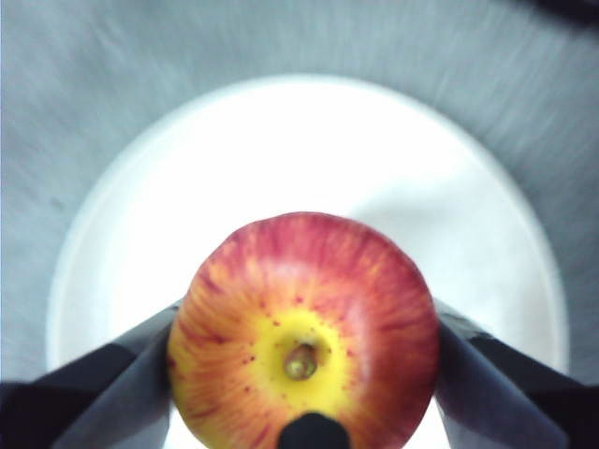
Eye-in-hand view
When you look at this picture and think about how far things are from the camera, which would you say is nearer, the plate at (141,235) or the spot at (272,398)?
The spot at (272,398)
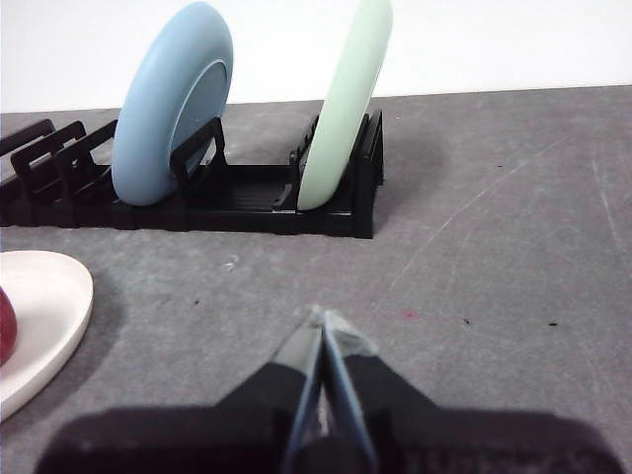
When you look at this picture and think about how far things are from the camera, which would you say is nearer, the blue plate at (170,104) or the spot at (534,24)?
The blue plate at (170,104)
